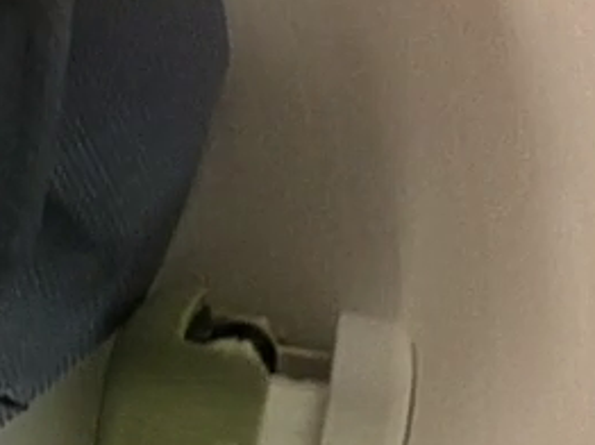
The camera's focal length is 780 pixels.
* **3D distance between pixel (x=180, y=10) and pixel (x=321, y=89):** 23 mm
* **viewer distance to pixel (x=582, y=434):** 113 mm
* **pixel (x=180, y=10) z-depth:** 107 mm
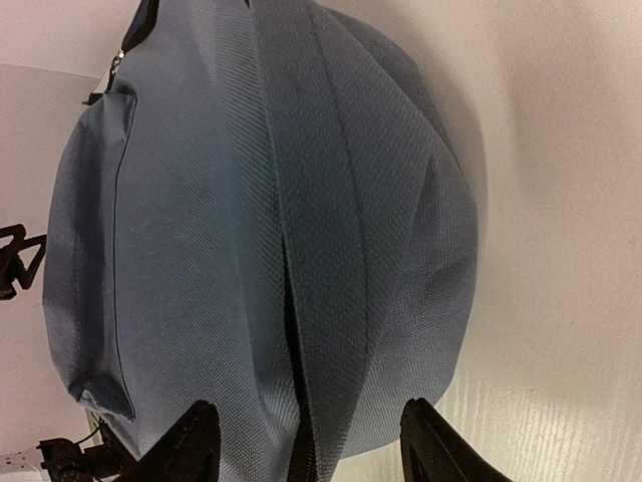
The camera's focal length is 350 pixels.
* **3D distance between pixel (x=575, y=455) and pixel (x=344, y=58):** 176 mm
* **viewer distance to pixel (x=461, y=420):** 131 mm
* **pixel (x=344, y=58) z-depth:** 99 mm
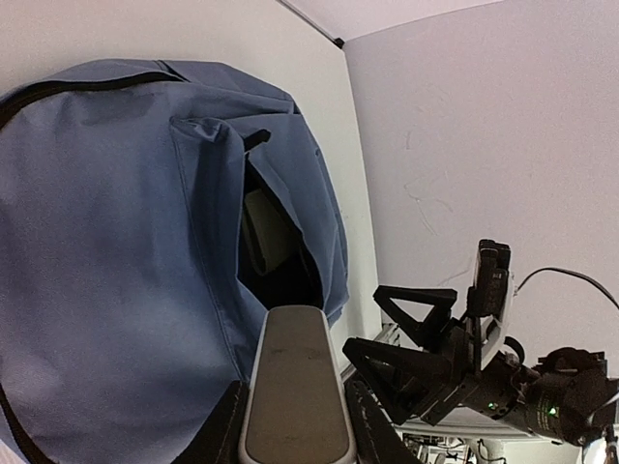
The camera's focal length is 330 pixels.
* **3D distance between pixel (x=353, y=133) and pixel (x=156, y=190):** 598 mm
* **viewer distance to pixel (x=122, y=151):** 188 mm
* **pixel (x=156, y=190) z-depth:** 210 mm
